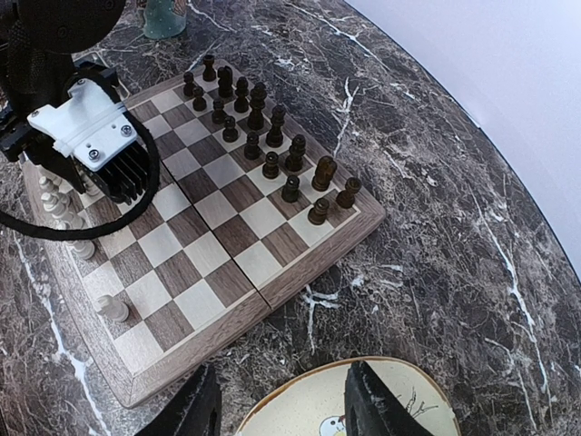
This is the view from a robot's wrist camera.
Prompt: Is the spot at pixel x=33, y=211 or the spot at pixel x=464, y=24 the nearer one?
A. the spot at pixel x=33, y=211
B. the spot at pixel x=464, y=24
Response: A. the spot at pixel x=33, y=211

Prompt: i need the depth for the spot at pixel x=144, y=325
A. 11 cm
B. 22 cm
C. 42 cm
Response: B. 22 cm

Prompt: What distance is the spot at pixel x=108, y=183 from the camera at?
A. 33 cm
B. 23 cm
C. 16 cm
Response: C. 16 cm

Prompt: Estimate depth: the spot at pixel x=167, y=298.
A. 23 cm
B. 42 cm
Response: A. 23 cm

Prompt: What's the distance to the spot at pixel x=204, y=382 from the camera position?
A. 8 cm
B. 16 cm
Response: A. 8 cm

